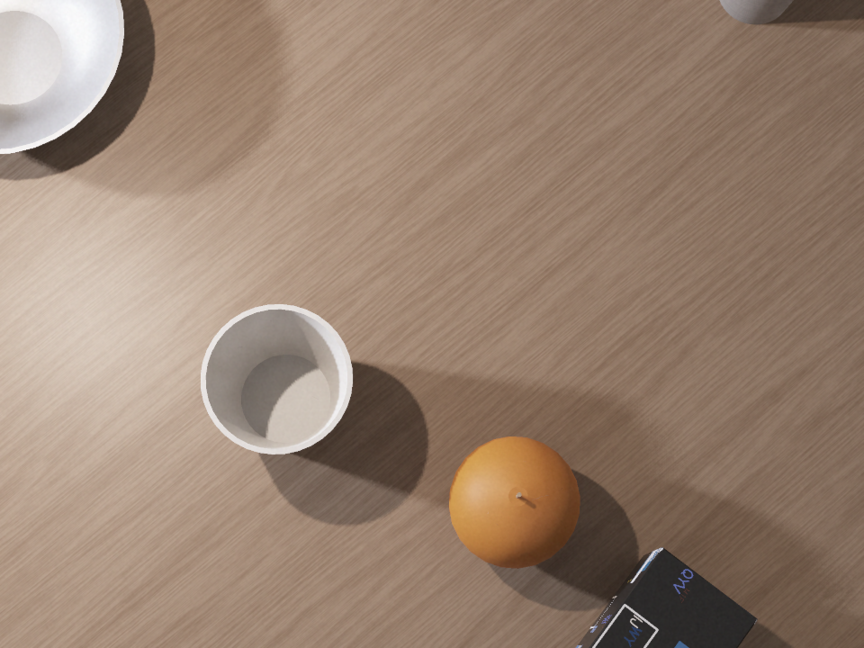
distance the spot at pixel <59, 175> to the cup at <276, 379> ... 190 mm.
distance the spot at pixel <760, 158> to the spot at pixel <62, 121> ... 438 mm.
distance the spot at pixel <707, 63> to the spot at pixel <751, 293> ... 153 mm.
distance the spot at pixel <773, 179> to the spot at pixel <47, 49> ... 467 mm.
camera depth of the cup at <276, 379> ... 1017 mm.
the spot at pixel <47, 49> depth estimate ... 1057 mm.
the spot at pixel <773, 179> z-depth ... 1051 mm.
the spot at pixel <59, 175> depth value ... 1045 mm.
